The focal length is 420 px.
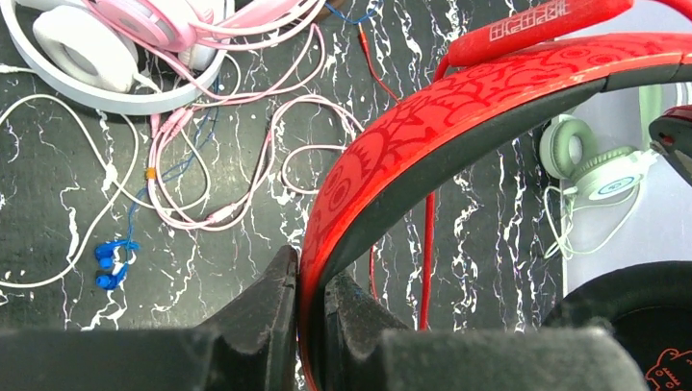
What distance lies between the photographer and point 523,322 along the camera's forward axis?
71.4 centimetres

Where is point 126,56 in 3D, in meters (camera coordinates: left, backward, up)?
(0.195, -0.356, 0.124)

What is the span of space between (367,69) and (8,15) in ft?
1.288

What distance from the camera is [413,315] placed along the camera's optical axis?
59.8 centimetres

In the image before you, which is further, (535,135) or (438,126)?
(535,135)

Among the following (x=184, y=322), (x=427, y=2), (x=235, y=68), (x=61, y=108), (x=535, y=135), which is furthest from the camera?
(x=535, y=135)

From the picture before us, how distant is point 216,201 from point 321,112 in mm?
176

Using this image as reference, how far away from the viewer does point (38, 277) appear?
373 millimetres

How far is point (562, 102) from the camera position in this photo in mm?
94

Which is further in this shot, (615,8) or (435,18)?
(435,18)

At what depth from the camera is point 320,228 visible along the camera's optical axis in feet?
0.358

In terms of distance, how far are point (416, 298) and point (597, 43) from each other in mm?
536

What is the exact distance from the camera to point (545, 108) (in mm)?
94

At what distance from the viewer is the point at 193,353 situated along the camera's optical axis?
3.2 centimetres

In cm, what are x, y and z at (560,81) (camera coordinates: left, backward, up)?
(-4.5, -9.1, 2.4)

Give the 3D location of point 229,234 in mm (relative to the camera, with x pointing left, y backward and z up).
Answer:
(133, -466, -45)

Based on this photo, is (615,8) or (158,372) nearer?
(158,372)

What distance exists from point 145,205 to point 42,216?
0.307ft

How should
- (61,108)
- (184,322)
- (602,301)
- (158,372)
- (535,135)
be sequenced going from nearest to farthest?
(158,372)
(602,301)
(61,108)
(184,322)
(535,135)

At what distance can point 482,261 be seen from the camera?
0.669 m

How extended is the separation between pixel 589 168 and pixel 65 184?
70.8cm

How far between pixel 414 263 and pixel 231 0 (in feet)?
1.357

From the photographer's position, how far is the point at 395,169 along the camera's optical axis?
96mm
